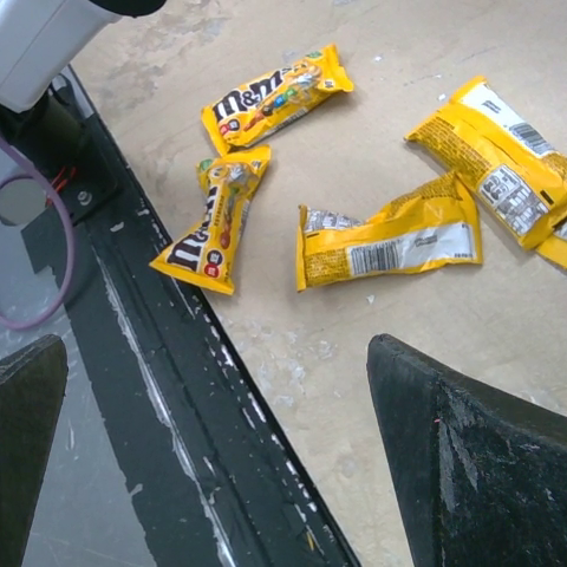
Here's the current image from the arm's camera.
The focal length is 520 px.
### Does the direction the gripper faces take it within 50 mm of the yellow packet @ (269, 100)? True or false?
false

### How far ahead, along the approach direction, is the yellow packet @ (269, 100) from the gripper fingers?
It's 0.305 m.

